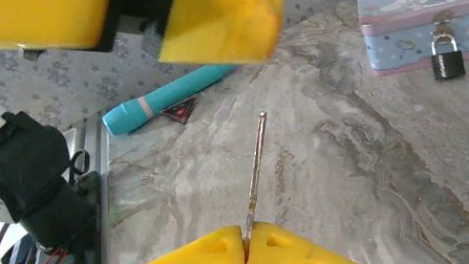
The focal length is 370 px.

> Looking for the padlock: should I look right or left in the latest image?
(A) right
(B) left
(A) right
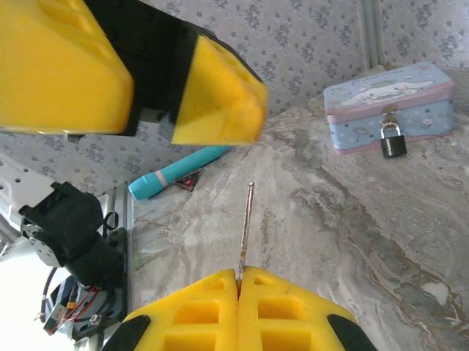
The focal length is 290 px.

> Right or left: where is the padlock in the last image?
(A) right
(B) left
(A) right
